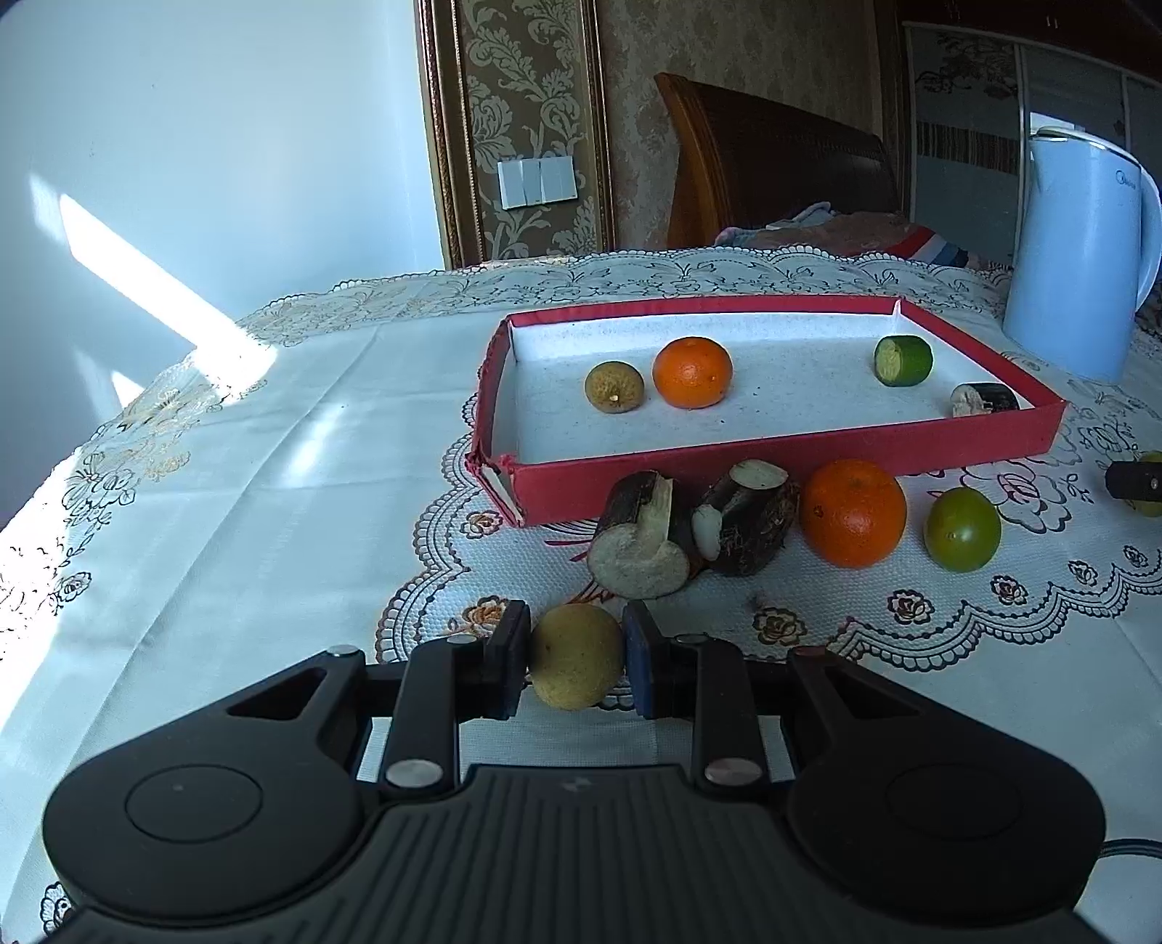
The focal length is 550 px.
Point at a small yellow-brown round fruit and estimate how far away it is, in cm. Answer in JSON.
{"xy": [574, 647], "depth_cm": 13.1}
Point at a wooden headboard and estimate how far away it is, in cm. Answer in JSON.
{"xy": [756, 158], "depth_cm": 122.6}
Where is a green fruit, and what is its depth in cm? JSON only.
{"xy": [962, 529], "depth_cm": 16.5}
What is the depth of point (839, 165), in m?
1.610
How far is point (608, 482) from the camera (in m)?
0.202
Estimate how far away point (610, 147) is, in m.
0.989
